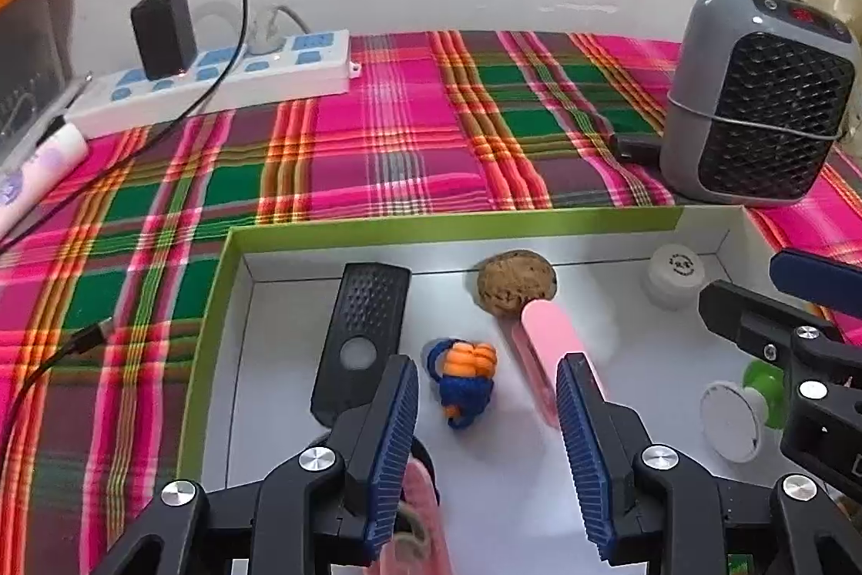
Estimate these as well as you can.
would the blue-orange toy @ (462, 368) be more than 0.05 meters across no
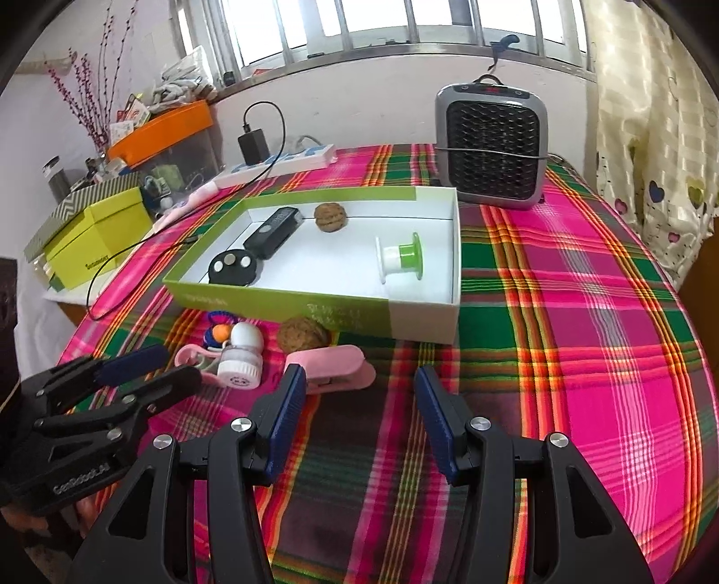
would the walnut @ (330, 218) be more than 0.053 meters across no
